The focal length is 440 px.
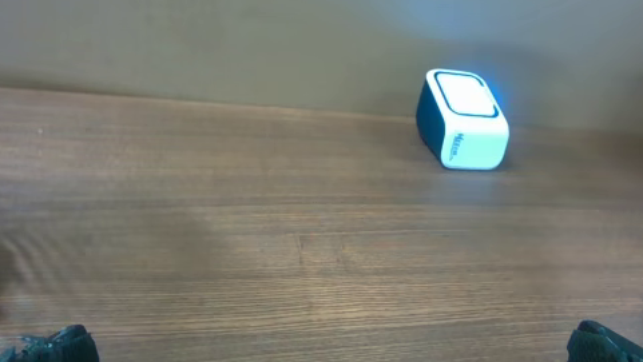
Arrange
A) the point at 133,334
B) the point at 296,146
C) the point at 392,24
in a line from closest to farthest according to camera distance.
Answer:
1. the point at 133,334
2. the point at 296,146
3. the point at 392,24

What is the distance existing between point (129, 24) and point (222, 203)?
11.17 inches

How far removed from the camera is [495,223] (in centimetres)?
44.1

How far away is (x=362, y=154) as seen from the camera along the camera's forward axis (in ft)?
1.738

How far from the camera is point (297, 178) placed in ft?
1.512

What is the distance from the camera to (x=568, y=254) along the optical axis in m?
0.412

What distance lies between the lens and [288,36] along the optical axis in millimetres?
571

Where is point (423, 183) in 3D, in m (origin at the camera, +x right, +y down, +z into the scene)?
(0.116, 0.003, 0.490)

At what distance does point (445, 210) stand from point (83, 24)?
1.548ft

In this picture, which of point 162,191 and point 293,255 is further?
point 162,191

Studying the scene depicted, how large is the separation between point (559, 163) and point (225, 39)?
0.483 meters

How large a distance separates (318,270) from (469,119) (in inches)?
11.15

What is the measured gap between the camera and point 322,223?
0.400 m

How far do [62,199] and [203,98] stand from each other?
0.261m

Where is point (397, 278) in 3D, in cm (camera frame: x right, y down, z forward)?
(6.3, 8.0, 35.1)

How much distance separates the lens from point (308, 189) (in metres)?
0.446

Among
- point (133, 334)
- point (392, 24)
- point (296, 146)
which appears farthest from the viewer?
point (392, 24)

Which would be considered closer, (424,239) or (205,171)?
(424,239)

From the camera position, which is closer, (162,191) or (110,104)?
(162,191)

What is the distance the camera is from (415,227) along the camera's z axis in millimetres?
414

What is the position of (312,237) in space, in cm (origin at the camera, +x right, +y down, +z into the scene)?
(-0.8, 5.0, 38.1)

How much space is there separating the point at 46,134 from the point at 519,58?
62.0 centimetres

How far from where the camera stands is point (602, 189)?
0.543 meters
